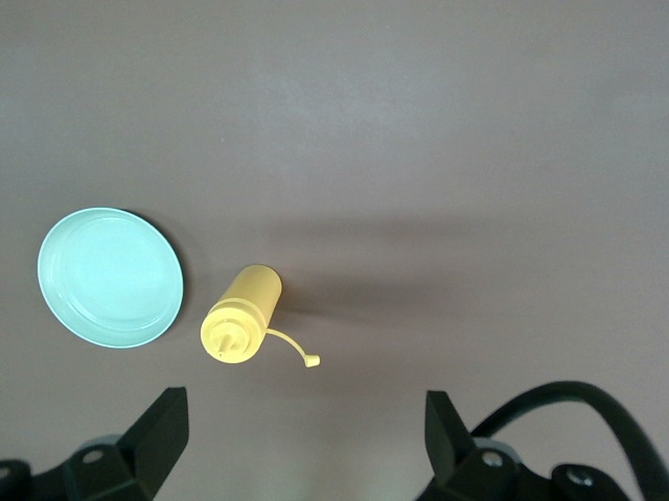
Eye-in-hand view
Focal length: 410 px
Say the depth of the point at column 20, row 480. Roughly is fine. About 10 cm from the camera.
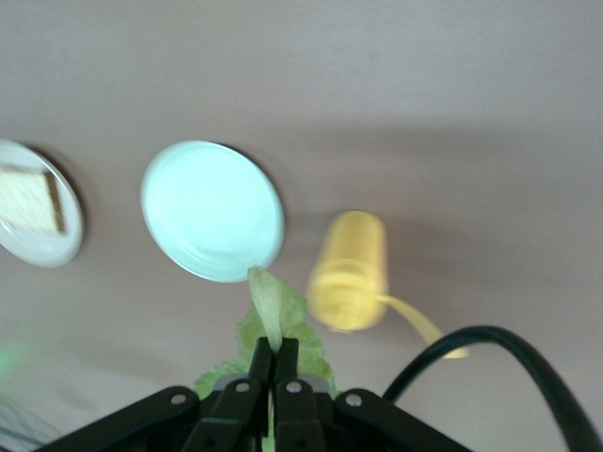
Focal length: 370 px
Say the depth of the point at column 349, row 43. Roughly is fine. About 39 cm from the camera.
